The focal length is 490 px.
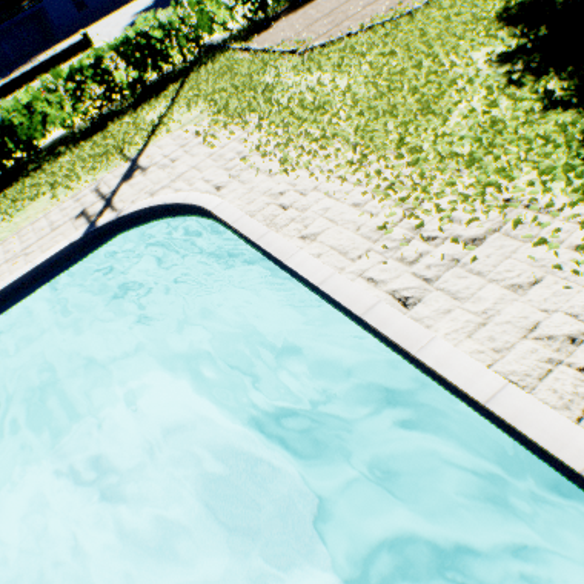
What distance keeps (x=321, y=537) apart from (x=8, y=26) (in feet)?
168

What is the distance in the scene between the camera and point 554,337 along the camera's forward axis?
4462 mm

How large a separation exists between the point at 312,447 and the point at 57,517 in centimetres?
493

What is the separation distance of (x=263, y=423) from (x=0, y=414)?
629 cm

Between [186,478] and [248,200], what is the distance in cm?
482

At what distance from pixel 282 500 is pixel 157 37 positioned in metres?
15.2

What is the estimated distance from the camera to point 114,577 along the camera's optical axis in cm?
735

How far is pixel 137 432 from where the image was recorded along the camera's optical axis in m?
9.51

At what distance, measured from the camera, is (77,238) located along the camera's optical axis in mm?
9852

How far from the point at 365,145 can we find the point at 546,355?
495 cm

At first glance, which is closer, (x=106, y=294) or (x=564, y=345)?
(x=564, y=345)

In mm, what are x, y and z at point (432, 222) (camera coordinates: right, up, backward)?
(1744, 872, -6212)

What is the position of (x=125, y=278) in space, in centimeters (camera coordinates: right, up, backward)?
(-371, 29, -1078)

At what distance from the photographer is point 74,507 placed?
8.70 m

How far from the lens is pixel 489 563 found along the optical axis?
564 cm

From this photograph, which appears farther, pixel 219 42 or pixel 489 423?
pixel 219 42

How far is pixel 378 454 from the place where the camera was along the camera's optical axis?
7.18 metres

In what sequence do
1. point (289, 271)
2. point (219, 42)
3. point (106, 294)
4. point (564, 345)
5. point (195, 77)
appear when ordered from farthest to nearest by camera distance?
point (219, 42), point (195, 77), point (106, 294), point (289, 271), point (564, 345)

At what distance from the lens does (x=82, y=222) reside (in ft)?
34.4

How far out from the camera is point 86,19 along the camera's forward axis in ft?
135

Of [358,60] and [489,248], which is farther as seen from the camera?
[358,60]

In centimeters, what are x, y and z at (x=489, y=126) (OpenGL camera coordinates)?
(281, 236, -717)

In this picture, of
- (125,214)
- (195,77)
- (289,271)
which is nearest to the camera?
(289,271)
